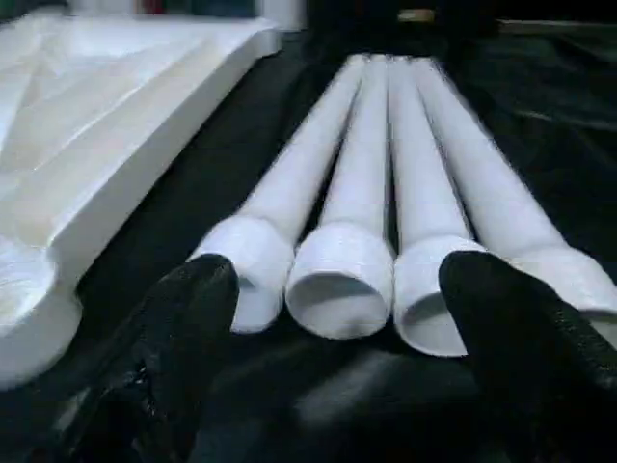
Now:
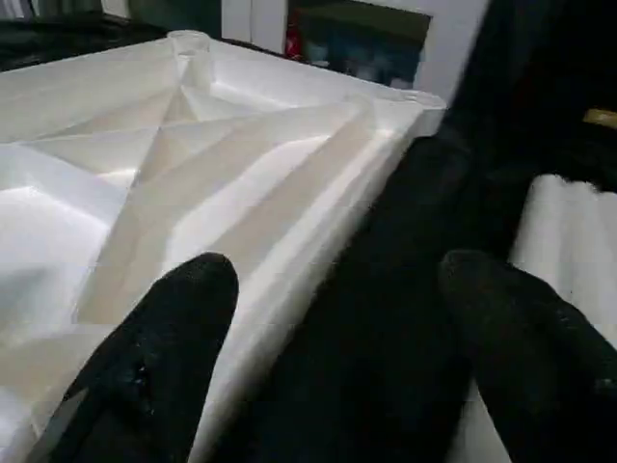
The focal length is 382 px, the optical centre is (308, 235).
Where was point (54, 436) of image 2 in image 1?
on the gripper
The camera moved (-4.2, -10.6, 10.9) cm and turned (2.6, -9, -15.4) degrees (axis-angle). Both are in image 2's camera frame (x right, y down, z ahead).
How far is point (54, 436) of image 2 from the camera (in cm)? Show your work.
Same point in image 1: it moves with the camera, so can't triangulate
Estimated depth ≈ 5.6 cm
